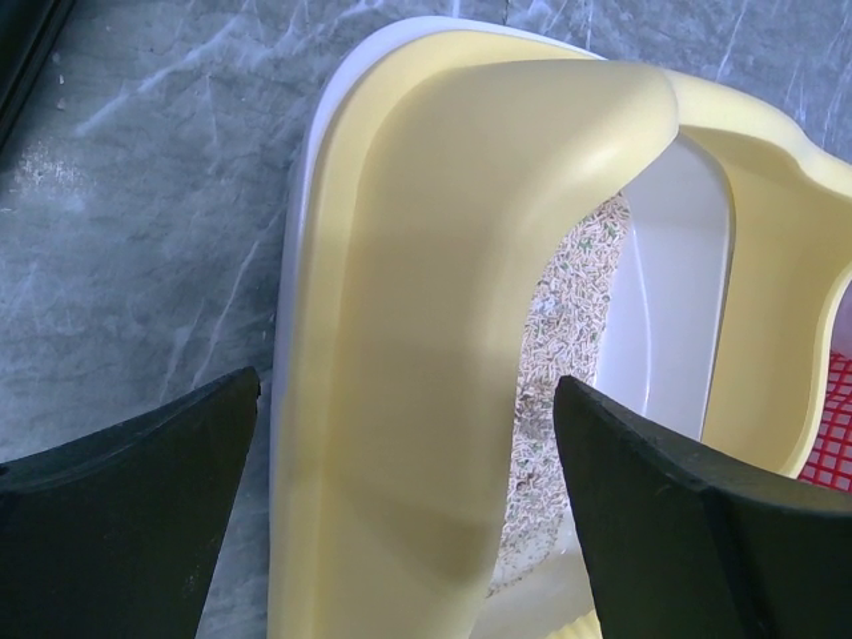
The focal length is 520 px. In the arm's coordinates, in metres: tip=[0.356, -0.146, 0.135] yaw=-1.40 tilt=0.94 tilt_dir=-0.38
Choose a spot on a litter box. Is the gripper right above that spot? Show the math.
Litter box: at (466, 140)
Where the gripper would land: (403, 384)
Error right in the image ≈ 0.013 m
Error up in the image ≈ 0.067 m
Image right, in the arm's axes = (cos(yaw), sin(yaw)) = (cos(-1.40), sin(-1.40)) = (0.170, -0.985)
Image up, in the arm's axes = (-sin(yaw), cos(yaw)) = (0.985, 0.170)
Move = error right × image right + error up × image up = 0.013 × (0.170, -0.985) + 0.067 × (0.985, 0.170) = (0.068, -0.001) m
Goal = tip + move = (0.356, -0.146) + (0.068, -0.001) = (0.424, -0.147) m
Distance to move = √(0.068² + (-0.001)²) = 0.068 m
Lined up (within 0.02 m)? 0.068 ≥ 0.02, so no
